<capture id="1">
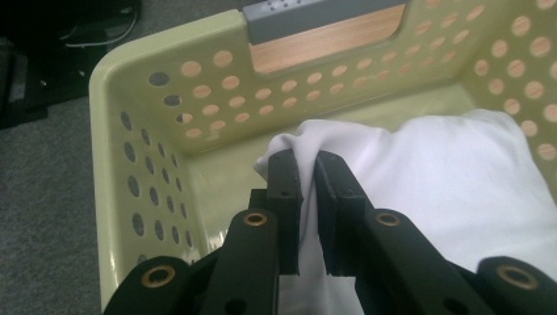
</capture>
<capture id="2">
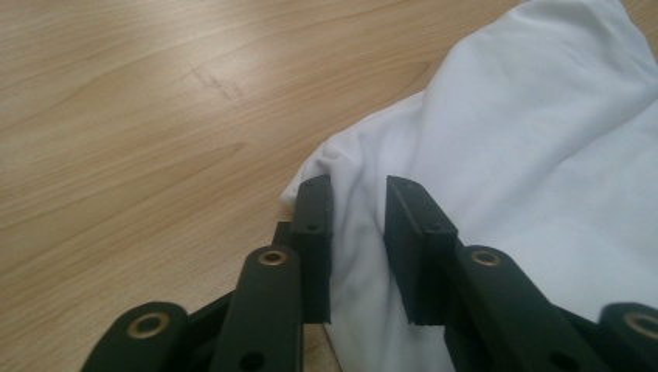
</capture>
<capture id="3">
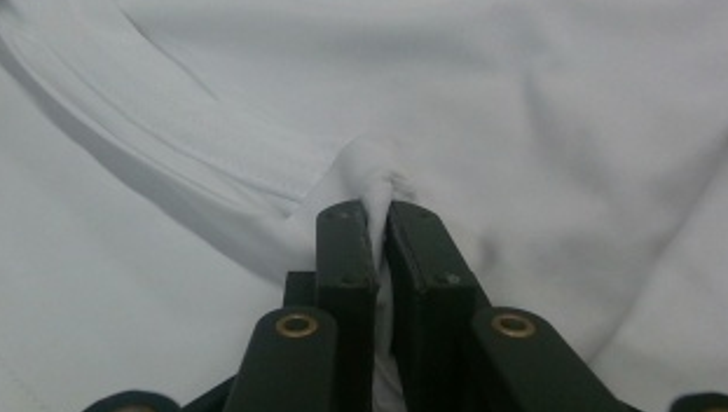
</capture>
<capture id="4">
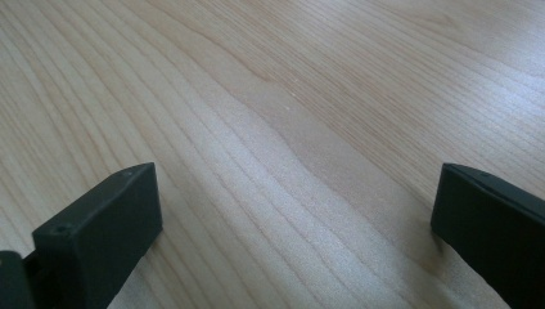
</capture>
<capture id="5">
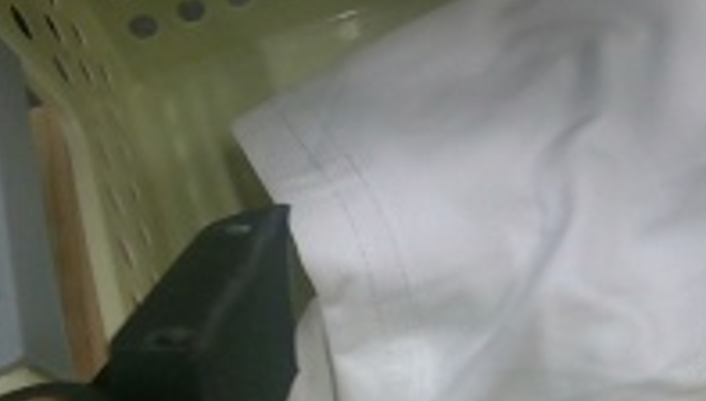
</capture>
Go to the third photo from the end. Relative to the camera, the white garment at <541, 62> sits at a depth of 5.3 in.
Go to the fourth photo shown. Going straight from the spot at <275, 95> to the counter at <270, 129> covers 0.7 in.
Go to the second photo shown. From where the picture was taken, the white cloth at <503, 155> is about 4.7 in away.
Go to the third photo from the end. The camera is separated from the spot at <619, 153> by 4.2 in.
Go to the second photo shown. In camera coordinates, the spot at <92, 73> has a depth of 5.7 in.
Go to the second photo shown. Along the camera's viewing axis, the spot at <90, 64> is 5.8 in out.
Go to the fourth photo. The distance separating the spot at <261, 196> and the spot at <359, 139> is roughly 1.8 in.
